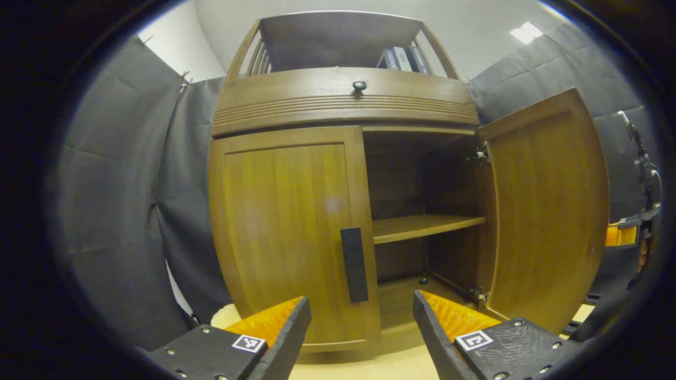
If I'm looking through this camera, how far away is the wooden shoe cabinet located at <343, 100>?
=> 34.8 centimeters
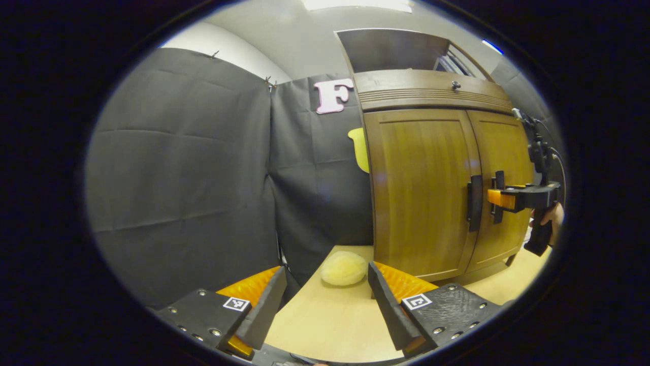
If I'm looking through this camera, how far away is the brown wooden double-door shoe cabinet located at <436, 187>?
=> 32.2 centimeters
